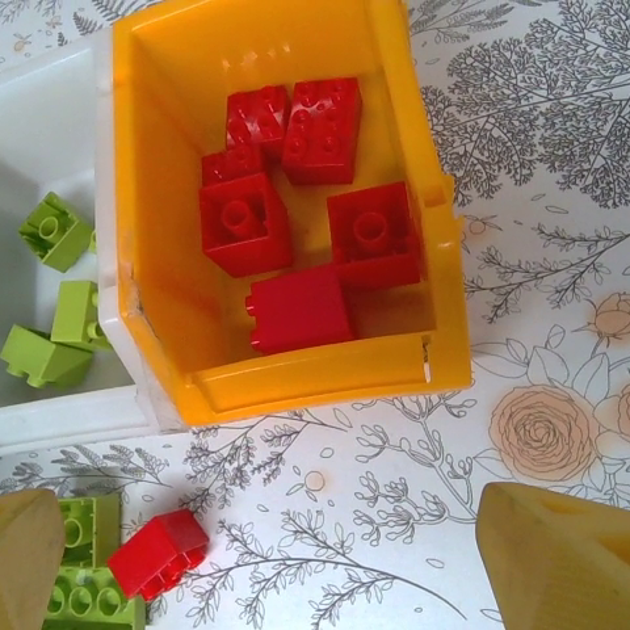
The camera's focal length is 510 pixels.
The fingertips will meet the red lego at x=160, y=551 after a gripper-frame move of 4.4 cm to the left, 11.0 cm down and 8.4 cm forward.
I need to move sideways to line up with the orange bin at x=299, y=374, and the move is 1.4 cm to the right.
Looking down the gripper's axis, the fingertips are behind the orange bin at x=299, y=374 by 10.5 cm.
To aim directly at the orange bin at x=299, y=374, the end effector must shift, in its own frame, down.
